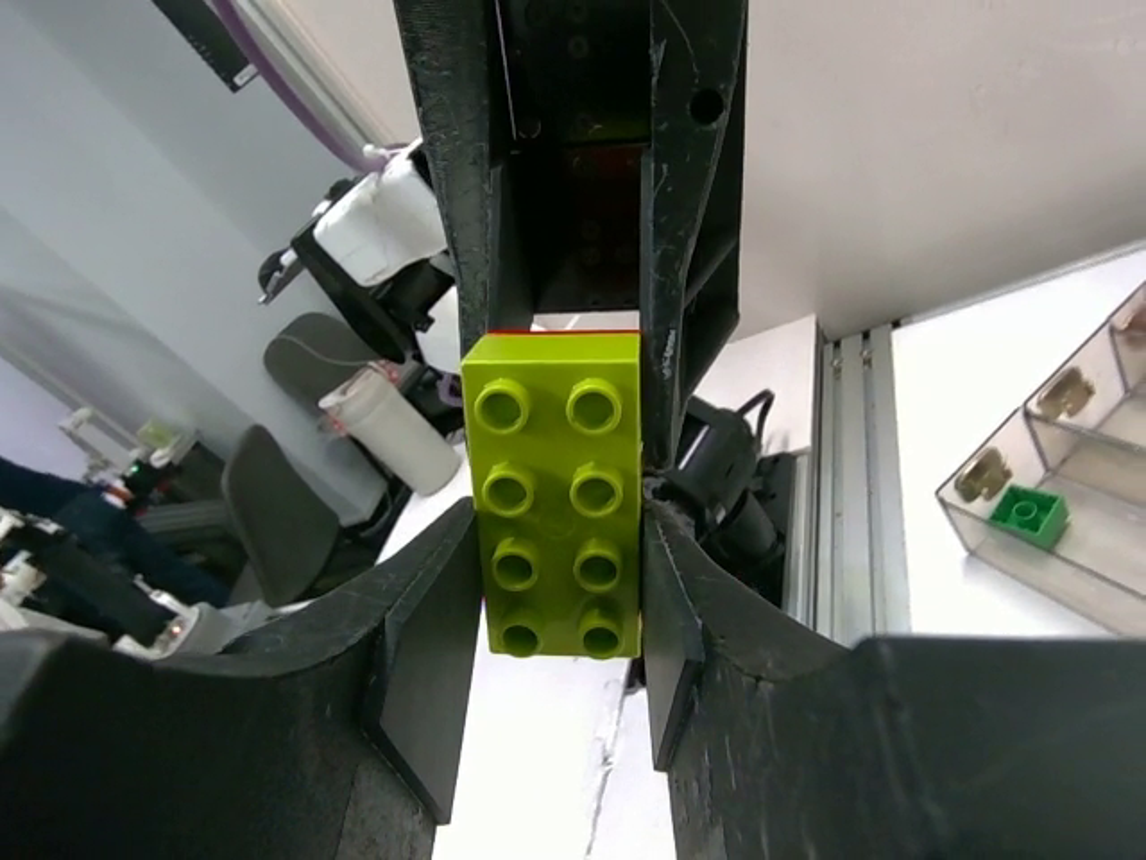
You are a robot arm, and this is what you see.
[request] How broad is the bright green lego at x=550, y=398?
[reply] 3.1 centimeters
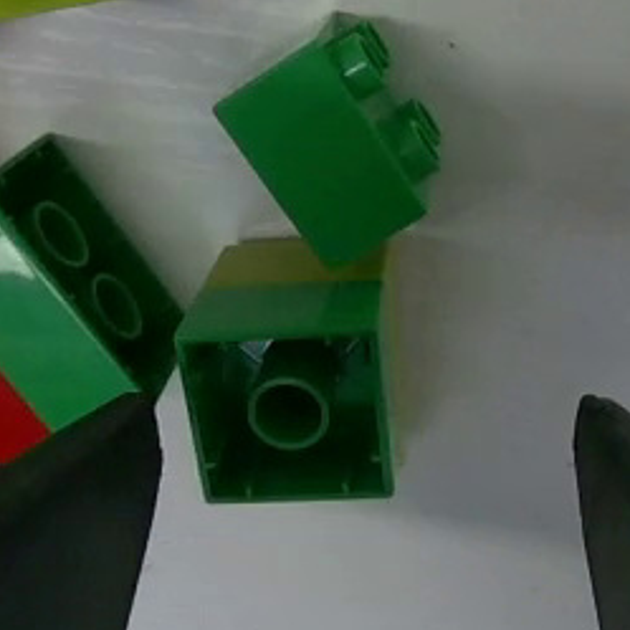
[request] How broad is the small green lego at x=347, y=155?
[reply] 2.5 centimeters
